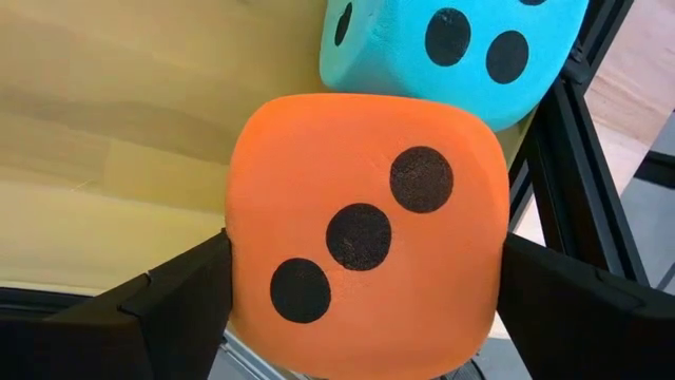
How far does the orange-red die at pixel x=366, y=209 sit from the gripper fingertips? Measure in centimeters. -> approx 2.2 cm
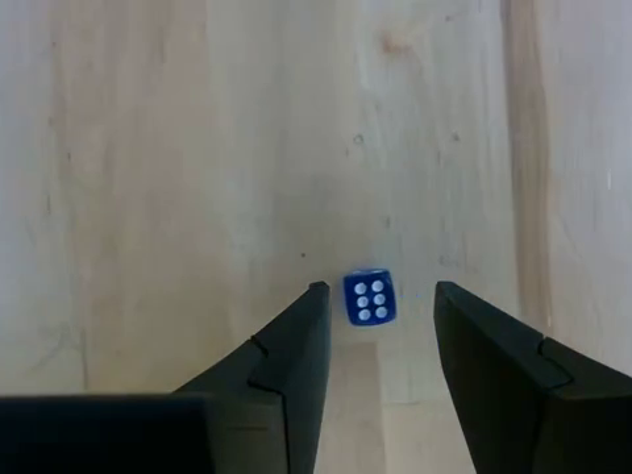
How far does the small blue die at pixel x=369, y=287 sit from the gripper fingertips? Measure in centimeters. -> approx 1.1 cm
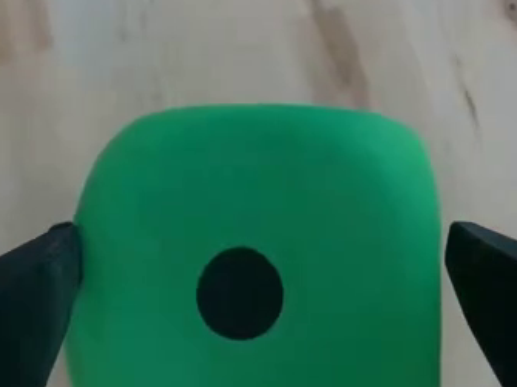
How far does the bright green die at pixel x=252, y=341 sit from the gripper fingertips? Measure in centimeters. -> approx 2.1 cm
